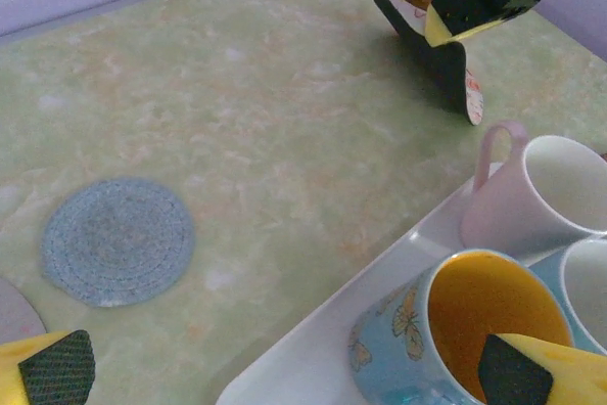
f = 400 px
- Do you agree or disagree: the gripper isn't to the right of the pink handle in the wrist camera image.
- agree
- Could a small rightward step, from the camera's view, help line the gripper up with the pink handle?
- yes
